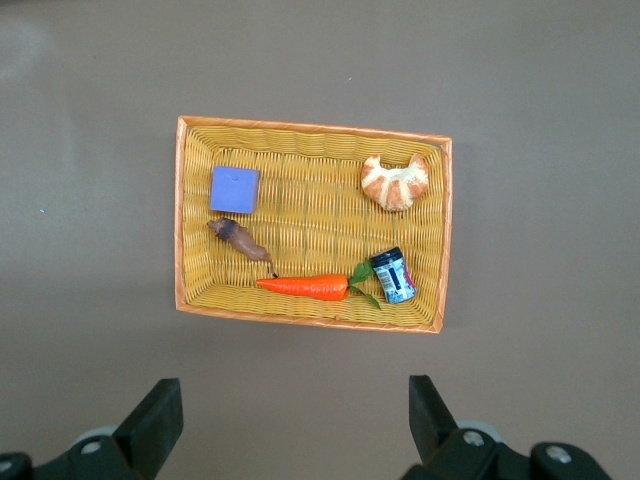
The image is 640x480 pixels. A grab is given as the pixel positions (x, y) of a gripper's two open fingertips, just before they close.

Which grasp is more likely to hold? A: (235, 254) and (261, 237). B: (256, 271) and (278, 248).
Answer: A

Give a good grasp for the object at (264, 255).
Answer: [[232, 253], [255, 229]]

